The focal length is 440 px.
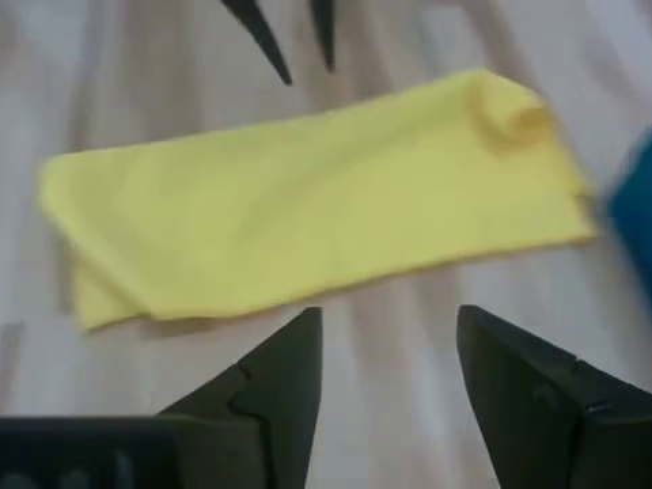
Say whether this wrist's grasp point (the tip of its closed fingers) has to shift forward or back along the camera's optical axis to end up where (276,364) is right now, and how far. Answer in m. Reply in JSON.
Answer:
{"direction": "back", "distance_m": 0.035}

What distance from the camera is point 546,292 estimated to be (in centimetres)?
30.9

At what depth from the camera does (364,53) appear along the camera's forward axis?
0.41 meters

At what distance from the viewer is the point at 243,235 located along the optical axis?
0.32 meters

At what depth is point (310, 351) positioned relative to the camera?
0.279ft

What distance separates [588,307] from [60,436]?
1.120 feet

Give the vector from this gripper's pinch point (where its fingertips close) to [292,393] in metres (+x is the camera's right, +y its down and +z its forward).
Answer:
(-0.022, 0.006, -0.035)

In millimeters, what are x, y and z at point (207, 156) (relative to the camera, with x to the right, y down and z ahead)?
(-93, -69, 353)

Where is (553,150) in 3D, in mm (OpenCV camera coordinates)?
(193, -80, 363)

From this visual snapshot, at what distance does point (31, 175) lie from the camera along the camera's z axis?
0.34 metres

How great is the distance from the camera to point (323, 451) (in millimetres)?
263

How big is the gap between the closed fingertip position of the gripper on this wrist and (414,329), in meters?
0.20

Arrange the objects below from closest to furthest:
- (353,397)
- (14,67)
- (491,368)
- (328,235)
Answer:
1. (491,368)
2. (353,397)
3. (328,235)
4. (14,67)

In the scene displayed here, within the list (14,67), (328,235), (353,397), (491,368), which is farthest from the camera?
(14,67)

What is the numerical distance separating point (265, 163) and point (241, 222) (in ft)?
0.18

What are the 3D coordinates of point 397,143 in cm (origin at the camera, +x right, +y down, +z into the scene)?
(5.9, -8.4, 36.3)

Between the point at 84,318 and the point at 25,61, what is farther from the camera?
the point at 25,61

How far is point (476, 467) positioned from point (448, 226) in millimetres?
165

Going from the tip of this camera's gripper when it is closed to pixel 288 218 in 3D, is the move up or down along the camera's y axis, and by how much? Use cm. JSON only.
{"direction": "up", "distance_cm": 3.9}

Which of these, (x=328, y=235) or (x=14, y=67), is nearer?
(x=328, y=235)

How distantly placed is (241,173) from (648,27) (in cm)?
44.1

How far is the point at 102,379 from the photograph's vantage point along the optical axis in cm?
28.0

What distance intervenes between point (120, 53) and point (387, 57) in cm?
24.1

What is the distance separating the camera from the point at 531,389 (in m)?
0.07

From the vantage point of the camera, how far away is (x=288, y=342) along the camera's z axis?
0.08 m

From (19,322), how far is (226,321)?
0.13m

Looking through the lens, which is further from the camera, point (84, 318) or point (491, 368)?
point (84, 318)
